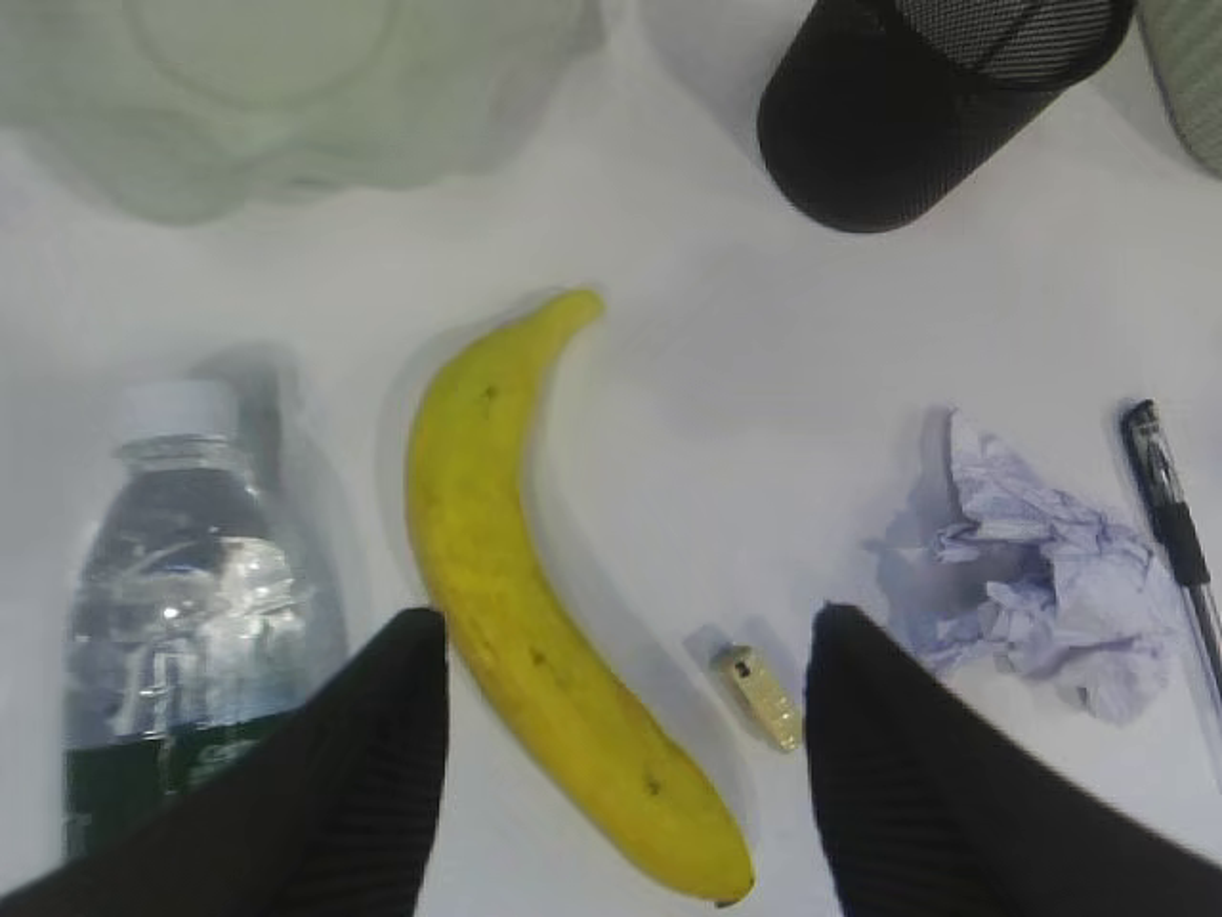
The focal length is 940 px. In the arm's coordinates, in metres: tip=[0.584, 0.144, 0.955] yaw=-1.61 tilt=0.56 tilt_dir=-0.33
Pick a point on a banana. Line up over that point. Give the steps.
Banana: pixel (541, 673)
Going straight down, the gripper lands at: (529, 626)
Gap right in the image ≈ 0.003 m
Gap up in the image ≈ -0.012 m
Image right, in the arm's axes = (cos(yaw), sin(yaw)) = (cos(-1.61), sin(-1.61)) = (-0.039, -0.999)
Image up, in the arm's axes = (-sin(yaw), cos(yaw)) = (0.999, -0.039)
Move = gap right * image right + gap up * image up = 0.003 * (-0.039, -0.999) + (-0.012) * (0.999, -0.039) = (-0.012, -0.003) m
New position = tip + move = (0.584, 0.144) + (-0.012, -0.003) = (0.572, 0.141) m
Distance to move = sqrt((-0.012)^2 + (-0.003)^2) = 0.012 m
Lined up already (within 0.02 m)? 0.012 < 0.02, so yes
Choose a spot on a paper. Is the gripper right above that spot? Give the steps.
Paper: pixel (1083, 619)
Going straight down, the gripper lands at: (529, 626)
Gap right in the image ≈ 0.168 m
Gap up in the image ≈ 0.003 m
Image right, in the arm's axes = (cos(yaw), sin(yaw)) = (cos(-1.61), sin(-1.61)) = (-0.039, -0.999)
Image up, in the arm's axes = (-sin(yaw), cos(yaw)) = (0.999, -0.039)
Move = gap right * image right + gap up * image up = 0.168 * (-0.039, -0.999) + 0.003 * (0.999, -0.039) = (-0.004, -0.168) m
New position = tip + move = (0.584, 0.144) + (-0.004, -0.168) = (0.580, -0.024) m
Distance to move = sqrt((-0.004)^2 + (-0.168)^2) = 0.168 m
Lined up (within 0.02 m)? 0.168 >= 0.02, so no
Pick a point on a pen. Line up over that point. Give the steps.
Pen: pixel (1142, 434)
Going straight down, the gripper lands at: (529, 626)
Gap right in the image ≈ 0.224 m
Gap up in the image ≈ 0.067 m
Image right, in the arm's axes = (cos(yaw), sin(yaw)) = (cos(-1.61), sin(-1.61)) = (-0.039, -0.999)
Image up, in the arm's axes = (-sin(yaw), cos(yaw)) = (0.999, -0.039)
Move = gap right * image right + gap up * image up = 0.224 * (-0.039, -0.999) + 0.067 * (0.999, -0.039) = (0.058, -0.226) m
New position = tip + move = (0.584, 0.144) + (0.058, -0.226) = (0.642, -0.082) m
Distance to move = sqrt(0.058^2 + (-0.226)^2) = 0.233 m
Lined up already (within 0.02 m)? 0.233 >= 0.02, so no
